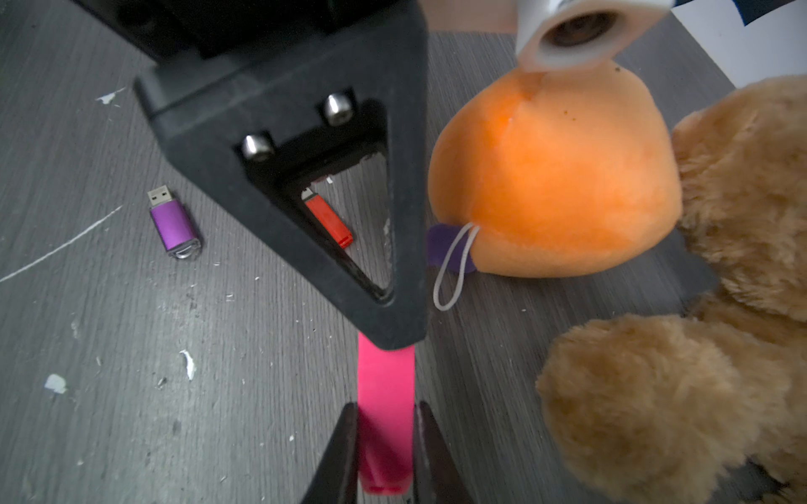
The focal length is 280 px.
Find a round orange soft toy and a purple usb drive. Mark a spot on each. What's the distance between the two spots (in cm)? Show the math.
Round orange soft toy: pixel (554, 174), depth ≈ 11.4 cm
Purple usb drive: pixel (175, 226), depth ≈ 17.2 cm
Difference across the image ≈ 19.7 cm
Depth difference = 17.2 − 11.4 = 5.8 cm
Distance = √(difference across the image² + depth difference²) = √(19.7² + 5.8²) = 20.5 cm
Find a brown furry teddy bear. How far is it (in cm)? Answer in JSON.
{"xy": [655, 392], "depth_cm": 9.8}
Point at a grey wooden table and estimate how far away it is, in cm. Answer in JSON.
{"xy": [175, 370], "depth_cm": 14.9}
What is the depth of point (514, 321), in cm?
17.6
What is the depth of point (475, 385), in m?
0.159
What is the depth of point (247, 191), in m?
0.068
